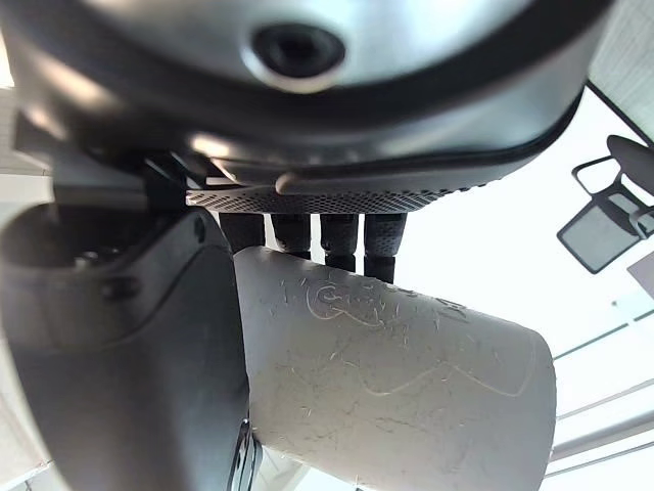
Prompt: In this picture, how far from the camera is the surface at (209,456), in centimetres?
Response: 6.2 cm

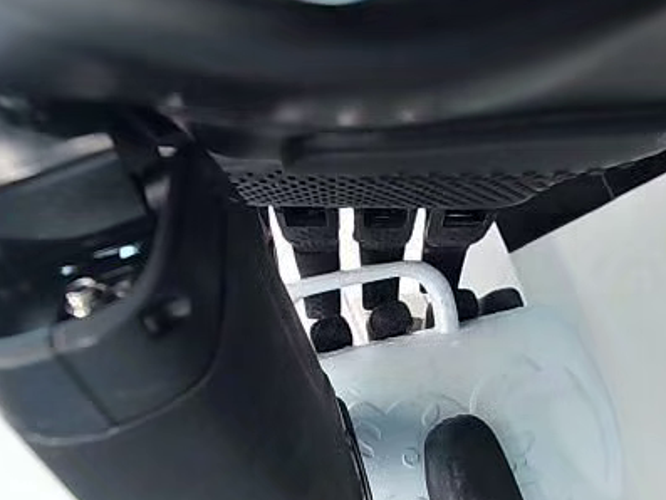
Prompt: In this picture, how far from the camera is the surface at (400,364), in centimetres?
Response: 14.1 cm

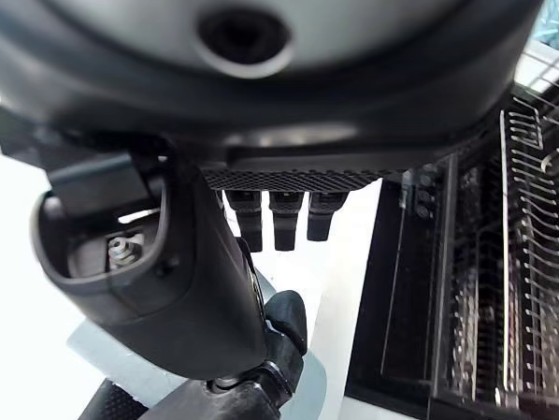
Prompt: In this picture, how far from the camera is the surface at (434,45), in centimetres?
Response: 4.5 cm

